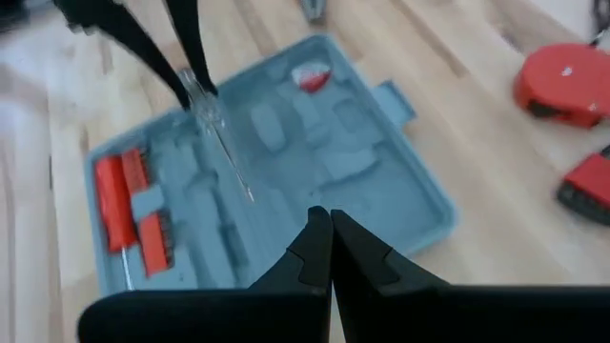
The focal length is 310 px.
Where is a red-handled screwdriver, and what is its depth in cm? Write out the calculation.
Location: (115, 205)
Opposite edges: (105, 226), (132, 221)
Size in pixels = sqrt((132 - 105)**2 + (226 - 221)**2) = 27 px
Real size ~ 2.2 cm
Depth = focal length * real size / size in pixels = 310 * 2.2 / 27 = 25.3 cm
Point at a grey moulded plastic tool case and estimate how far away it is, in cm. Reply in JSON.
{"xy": [320, 149], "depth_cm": 25.1}
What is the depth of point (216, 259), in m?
0.227
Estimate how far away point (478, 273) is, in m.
0.204
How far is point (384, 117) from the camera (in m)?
0.233
